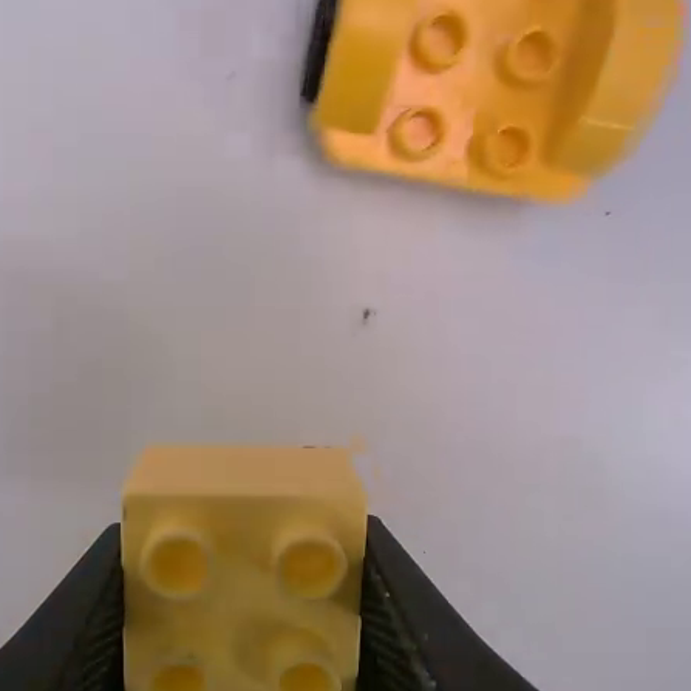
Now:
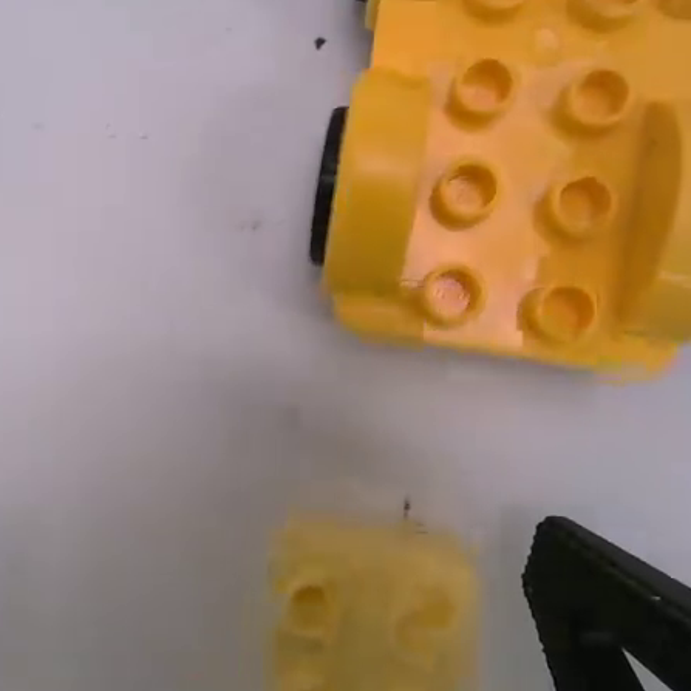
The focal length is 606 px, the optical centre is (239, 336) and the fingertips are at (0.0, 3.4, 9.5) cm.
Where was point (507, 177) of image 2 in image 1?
[476, 27]
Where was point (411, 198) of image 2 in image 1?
[396, 43]
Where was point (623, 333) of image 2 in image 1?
[551, 168]
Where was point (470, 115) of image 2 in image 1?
out of view
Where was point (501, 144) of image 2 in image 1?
out of view
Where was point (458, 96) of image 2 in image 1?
out of view
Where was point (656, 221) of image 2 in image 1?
[587, 71]
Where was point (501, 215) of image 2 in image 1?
[467, 62]
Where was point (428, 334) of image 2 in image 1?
[398, 168]
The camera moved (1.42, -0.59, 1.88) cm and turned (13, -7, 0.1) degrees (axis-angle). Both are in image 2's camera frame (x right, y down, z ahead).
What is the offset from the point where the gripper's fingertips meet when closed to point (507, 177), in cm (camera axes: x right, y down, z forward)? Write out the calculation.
Match in image 1: (476, 27)
Lens distortion: small
Without the rotation = (476, 27) rotated by (-13, 7, -0.1) degrees = (541, 173)
Disparity in x = 541 - 507 = 34 px
Pixels from centre = 541 - 239 = 302 px
Depth = (focal length * move right - pixels from centre * move ahead) / disparity = (606 * 1.42 - 302 * 1.88) / 34 = (860.52 - 567.76) / 34 = 292.76 / 34 = 8.6 cm
Right of the camera = (x - centre x) * depth / focal length = (507 - 239) * 8.6 / 606 = 3.8 cm
Down from the camera = (y - centre y) * depth / focal length = (177 - 336) * 8.6 / 606 = -2.3 cm
From the fingertips = (right, down, depth) - fingertips = (3.8, -2.3, 8.6) - (0.0, 3.4, 9.5) = (3.8, -5.7, -0.9) cm
Would the fingertips close on that exact spot? no
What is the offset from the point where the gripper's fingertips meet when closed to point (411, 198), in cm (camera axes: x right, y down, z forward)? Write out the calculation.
Match in image 1: (396, 43)
Lens distortion: small
Without the rotation = (396, 43) rotated by (-13, 7, -0.1) degrees = (462, 190)
Disparity in x = 462 - 411 = 51 px
Pixels from centre = 462 - 239 = 223 px
Depth = (focal length * move right - pixels from centre * move ahead) / disparity = (606 * 1.42 - 223 * 1.88) / 51 = (860.52 - 419.24) / 51 = 441.28 / 51 = 8.7 cm
Right of the camera = (x - centre x) * depth / focal length = (411 - 239) * 8.7 / 606 = 2.5 cm
Down from the camera = (y - centre y) * depth / focal length = (198 - 336) * 8.7 / 606 = -2.0 cm
From the fingertips = (right, down, depth) - fingertips = (2.5, -2.0, 8.7) - (0.0, 3.4, 9.5) = (2.5, -5.4, -0.8) cm
Would the fingertips close on that exact spot? no
